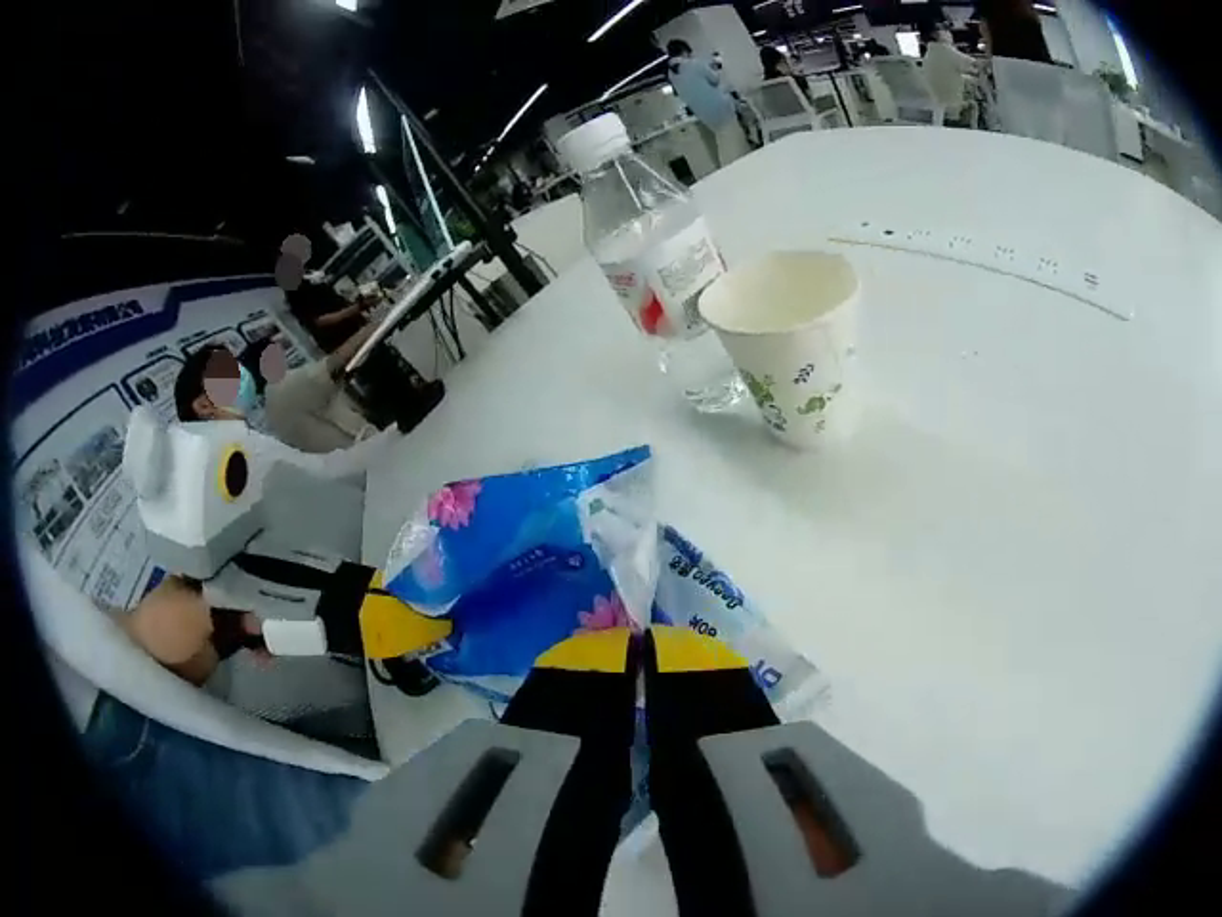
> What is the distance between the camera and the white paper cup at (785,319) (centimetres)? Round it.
14
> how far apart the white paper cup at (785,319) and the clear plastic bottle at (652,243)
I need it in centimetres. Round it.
7
